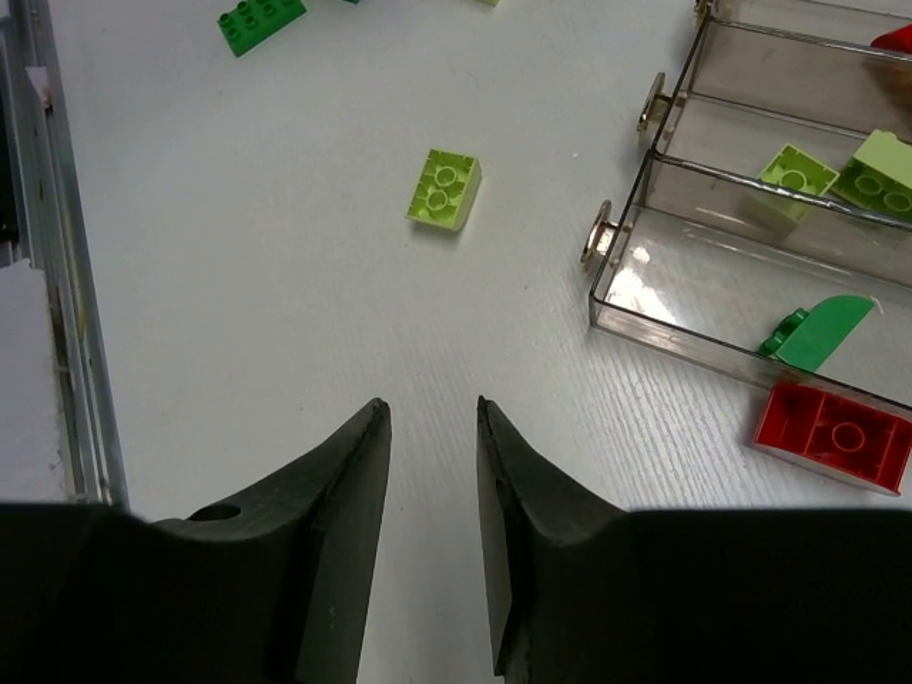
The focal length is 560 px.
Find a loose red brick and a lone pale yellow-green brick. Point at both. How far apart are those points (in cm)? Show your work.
Loose red brick: pixel (834, 435), depth ≈ 25.1 cm
Lone pale yellow-green brick: pixel (446, 188), depth ≈ 34.1 cm
Offset in the image plane ≈ 22.4 cm
Depth offset = 34.1 − 25.1 = 9.0 cm
Straight-line distance = √(offset in the image plane² + depth offset²) = √(22.4² + 9.0²) = 24.1 cm
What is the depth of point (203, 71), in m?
0.429
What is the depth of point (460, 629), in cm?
30.8
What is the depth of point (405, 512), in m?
0.327
